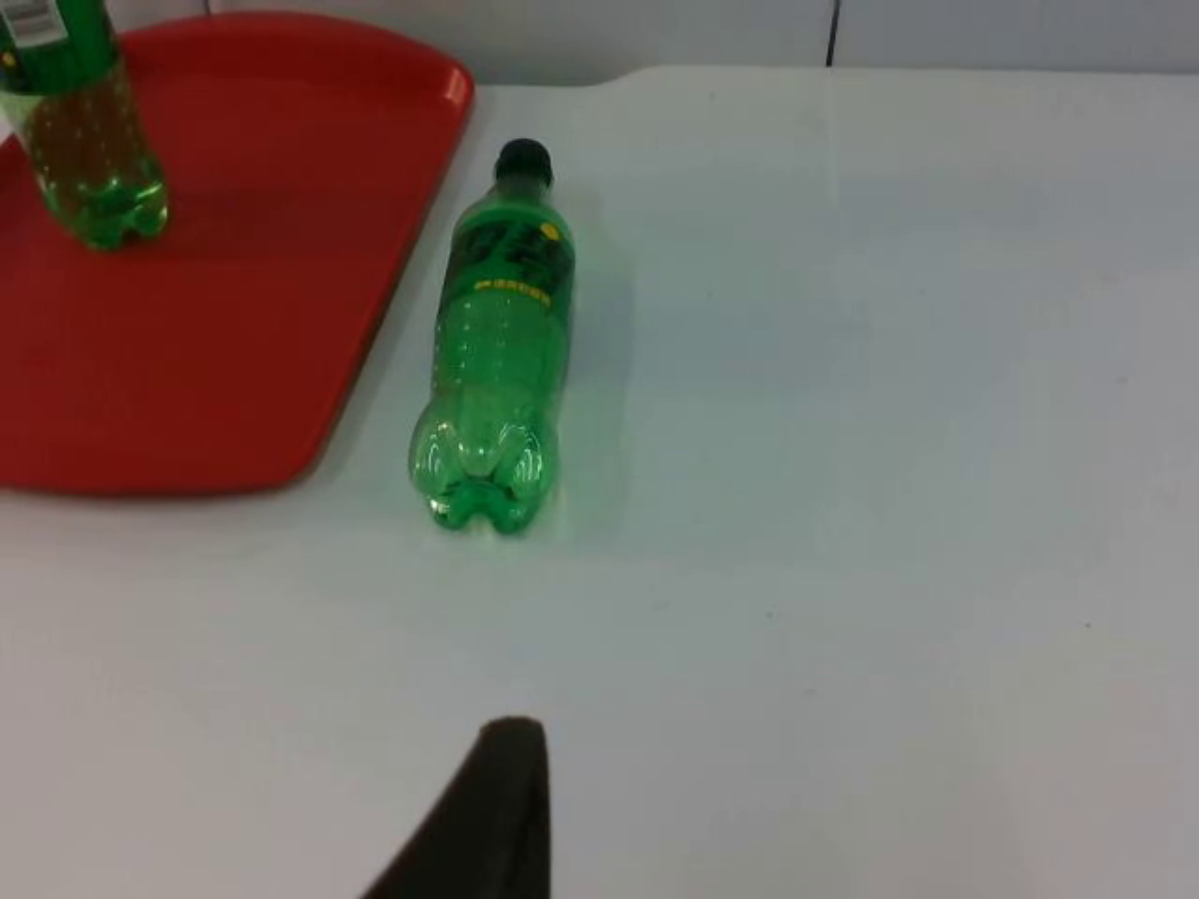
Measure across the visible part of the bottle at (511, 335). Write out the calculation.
Actual size: about 6.0 cm
Opposite edges: (436, 329), (569, 341)
Apparent size = sqrt((569 - 436)^2 + (341 - 329)^2) = 134 px
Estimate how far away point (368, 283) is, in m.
0.594
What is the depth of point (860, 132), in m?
0.680
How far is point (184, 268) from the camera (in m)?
0.604
